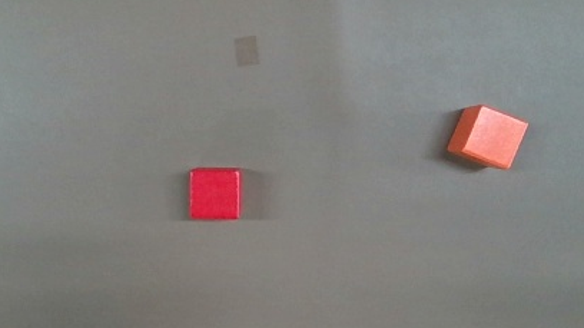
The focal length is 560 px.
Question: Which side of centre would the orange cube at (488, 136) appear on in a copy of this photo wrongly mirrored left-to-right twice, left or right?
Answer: right

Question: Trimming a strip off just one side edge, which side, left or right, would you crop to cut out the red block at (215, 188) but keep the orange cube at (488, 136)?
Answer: left

